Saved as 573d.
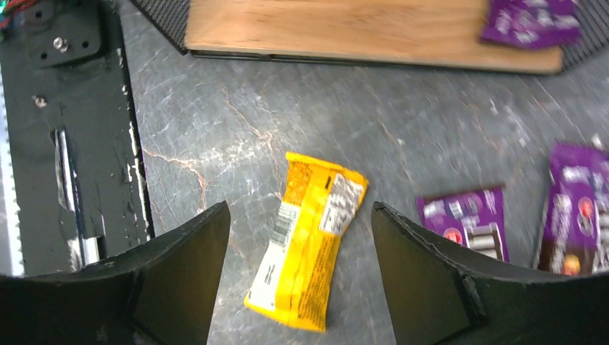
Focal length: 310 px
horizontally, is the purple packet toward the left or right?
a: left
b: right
b
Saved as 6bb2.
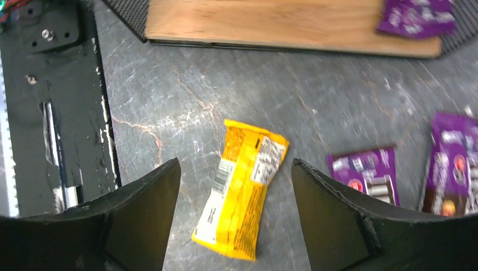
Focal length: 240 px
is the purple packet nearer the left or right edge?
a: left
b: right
b
